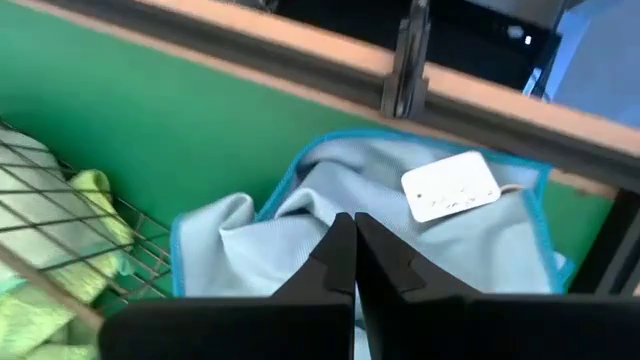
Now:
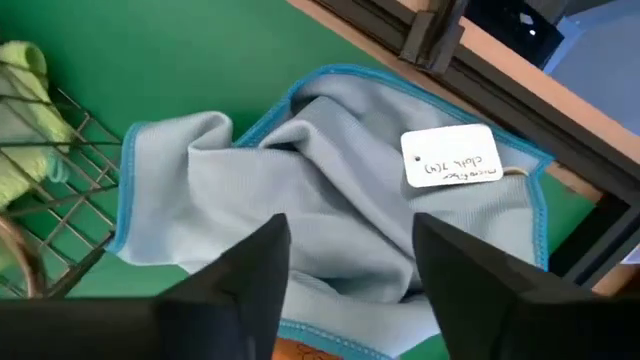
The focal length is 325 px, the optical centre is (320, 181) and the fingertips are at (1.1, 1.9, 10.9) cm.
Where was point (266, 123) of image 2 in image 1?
[278, 196]
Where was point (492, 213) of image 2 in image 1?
[495, 233]
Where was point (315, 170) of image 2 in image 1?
[325, 227]
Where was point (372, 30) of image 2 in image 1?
[353, 96]
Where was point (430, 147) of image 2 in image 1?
[429, 182]
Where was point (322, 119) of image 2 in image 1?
[324, 181]
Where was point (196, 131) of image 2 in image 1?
[224, 214]
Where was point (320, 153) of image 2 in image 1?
[325, 213]
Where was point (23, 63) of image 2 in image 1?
[93, 187]
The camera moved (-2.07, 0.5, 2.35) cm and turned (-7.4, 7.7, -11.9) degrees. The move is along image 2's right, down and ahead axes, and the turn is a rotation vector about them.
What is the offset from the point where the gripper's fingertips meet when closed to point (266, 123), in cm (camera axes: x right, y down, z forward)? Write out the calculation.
Match in image 1: (278, 196)
Lens distortion: small
Without the rotation = (278, 196) rotated by (7.4, -7.7, 11.9) degrees = (235, 140)
Shift in x = 235 - 266 = -31 px
Pixels from centre = 235 - 320 = -85 px
Depth = (focal length * move right - pixels from centre * move ahead) / shift = (325 * (-2.07) - (-85) * 2.35) / (-31) = (-672.75 - (-199.75)) / (-31) = -473 / (-31) = 15.3 cm
Right of the camera = (x - centre x) * depth / focal length = (266 - 320) * 15.3 / 325 = -2.5 cm
Down from the camera = (y - centre y) * depth / focal length = (123 - 181) * 15.3 / 325 = -2.7 cm
Offset = (right, down, depth) - fingertips = (-2.5, -2.7, 15.3) - (1.1, 1.9, 10.9) = (-3.6, -4.6, 4.4) cm
Is that point where the fingertips would close? no
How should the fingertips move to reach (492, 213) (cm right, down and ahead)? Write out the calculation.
Match in image 1: (495, 233)
Lens distortion: small
Without the rotation = (495, 233) rotated by (7.4, -7.7, 11.9) degrees = (431, 217)
Shift in x = 431 - 492 = -61 px
Pixels from centre = 431 - 320 = 111 px
Depth = (focal length * move right - pixels from centre * move ahead) / shift = (325 * (-2.07) - 111 * 2.35) / (-61) = (-672.75 - 260.85) / (-61) = -933.6 / (-61) = 15.3 cm
Right of the camera = (x - centre x) * depth / focal length = (492 - 320) * 15.3 / 325 = 8.1 cm
Down from the camera = (y - centre y) * depth / focal length = (213 - 181) * 15.3 / 325 = 1.5 cm
Offset = (right, down, depth) - fingertips = (8.1, 1.5, 15.3) - (1.1, 1.9, 10.9) = (7.0, -0.4, 4.4) cm
Is that point where the fingertips would close? no
